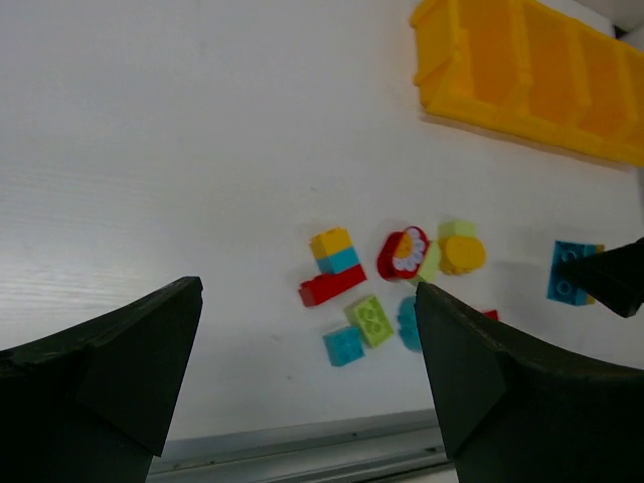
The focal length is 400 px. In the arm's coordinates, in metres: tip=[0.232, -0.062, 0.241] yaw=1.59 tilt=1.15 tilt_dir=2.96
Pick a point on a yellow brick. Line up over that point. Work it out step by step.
Yellow brick: at (334, 240)
Spot straight below the gripper: (211, 315)
Error right in the picture ≈ 0.110 m
Error up in the picture ≈ 0.075 m
Picture right, in the arm's axes = (cos(yaw), sin(yaw)) = (cos(1.59), sin(1.59)) = (-0.019, 1.000)
Picture up, in the arm's axes = (-sin(yaw), cos(yaw)) = (-1.000, -0.019)
Move = error right × picture right + error up × picture up = 0.110 × (-0.019, 1.000) + 0.075 × (-1.000, -0.019) = (-0.077, 0.109) m
Goal = tip + move = (0.232, -0.062) + (-0.077, 0.109) = (0.155, 0.047) m
Distance to move = √((-0.077)² + 0.109²) = 0.133 m
Lined up already (within 0.02 m)? 0.133 ≥ 0.02, so no
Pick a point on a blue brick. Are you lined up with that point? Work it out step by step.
Blue brick: at (343, 342)
Spot straight below the gripper: (211, 315)
Error right in the picture ≈ 0.128 m
Error up in the picture ≈ -0.023 m
Picture right, in the arm's axes = (cos(yaw), sin(yaw)) = (cos(1.59), sin(1.59)) = (-0.019, 1.000)
Picture up, in the arm's axes = (-sin(yaw), cos(yaw)) = (-1.000, -0.019)
Move = error right × picture right + error up × picture up = 0.128 × (-0.019, 1.000) + (-0.023) × (-1.000, -0.019) = (0.021, 0.128) m
Goal = tip + move = (0.232, -0.062) + (0.021, 0.128) = (0.253, 0.066) m
Distance to move = √(0.021² + 0.128²) = 0.130 m
Lined up (within 0.02 m)? 0.130 ≥ 0.02, so no
